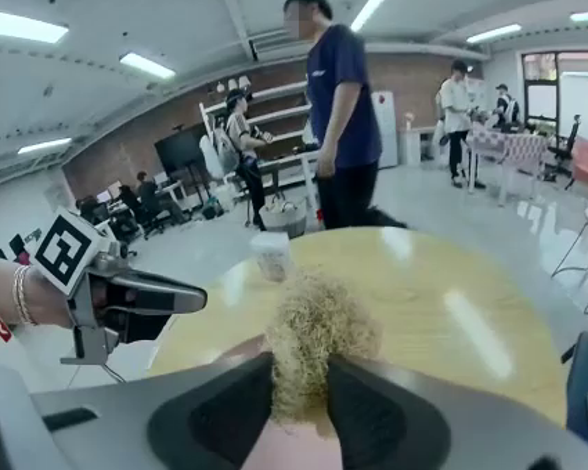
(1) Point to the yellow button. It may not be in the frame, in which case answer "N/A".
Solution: N/A
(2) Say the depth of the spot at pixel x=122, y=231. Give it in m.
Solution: approx. 3.91 meters
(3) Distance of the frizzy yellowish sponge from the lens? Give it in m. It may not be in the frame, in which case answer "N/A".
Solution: approx. 0.11 meters
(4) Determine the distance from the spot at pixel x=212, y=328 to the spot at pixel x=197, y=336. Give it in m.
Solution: approx. 0.03 meters
